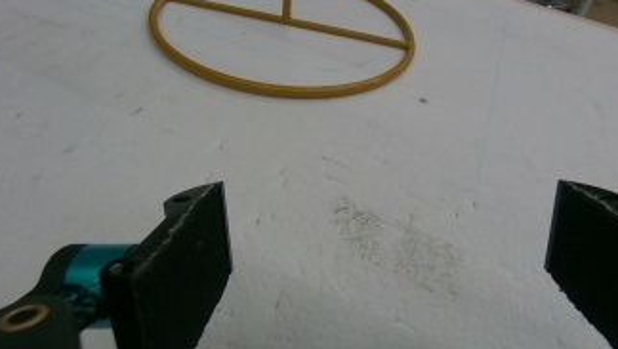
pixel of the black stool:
not in the image
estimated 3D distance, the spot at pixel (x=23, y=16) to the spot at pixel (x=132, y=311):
24 cm
